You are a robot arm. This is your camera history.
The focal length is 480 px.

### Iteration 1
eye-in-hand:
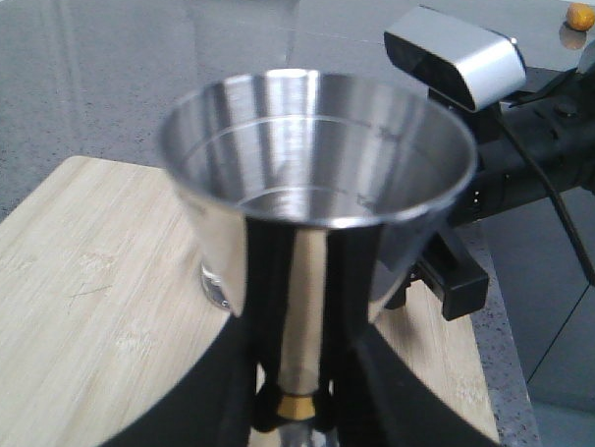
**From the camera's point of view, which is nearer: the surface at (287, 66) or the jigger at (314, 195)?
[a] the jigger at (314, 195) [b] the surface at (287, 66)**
a

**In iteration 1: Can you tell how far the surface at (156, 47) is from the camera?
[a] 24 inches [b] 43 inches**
a

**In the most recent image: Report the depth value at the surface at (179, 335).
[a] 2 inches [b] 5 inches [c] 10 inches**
c


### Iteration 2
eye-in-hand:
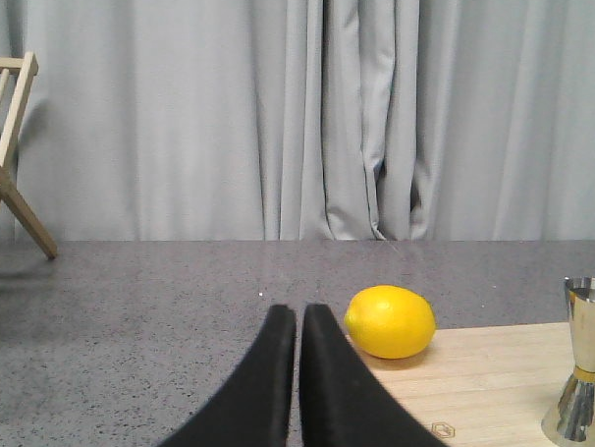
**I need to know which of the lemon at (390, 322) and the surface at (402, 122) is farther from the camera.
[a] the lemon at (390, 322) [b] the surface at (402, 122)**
b

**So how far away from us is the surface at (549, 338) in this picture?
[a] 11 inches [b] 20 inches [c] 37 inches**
b

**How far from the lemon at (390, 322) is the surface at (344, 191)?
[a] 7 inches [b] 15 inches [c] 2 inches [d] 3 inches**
b

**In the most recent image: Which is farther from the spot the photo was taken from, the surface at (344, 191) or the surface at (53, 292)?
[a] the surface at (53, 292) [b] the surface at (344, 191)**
b

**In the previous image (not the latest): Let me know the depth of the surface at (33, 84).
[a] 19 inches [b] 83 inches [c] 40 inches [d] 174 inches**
a

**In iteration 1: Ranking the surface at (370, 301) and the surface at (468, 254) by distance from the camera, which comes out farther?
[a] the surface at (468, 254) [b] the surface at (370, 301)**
a

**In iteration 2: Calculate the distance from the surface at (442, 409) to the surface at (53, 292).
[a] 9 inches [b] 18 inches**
b

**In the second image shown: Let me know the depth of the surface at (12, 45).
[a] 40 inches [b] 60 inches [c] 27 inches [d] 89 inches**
c

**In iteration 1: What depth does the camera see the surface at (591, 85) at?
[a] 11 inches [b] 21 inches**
a

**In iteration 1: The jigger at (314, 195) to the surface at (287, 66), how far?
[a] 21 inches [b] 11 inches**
a

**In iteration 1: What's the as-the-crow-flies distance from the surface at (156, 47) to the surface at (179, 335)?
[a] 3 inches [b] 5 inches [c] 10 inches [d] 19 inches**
d

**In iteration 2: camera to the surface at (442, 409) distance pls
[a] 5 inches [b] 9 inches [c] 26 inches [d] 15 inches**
d

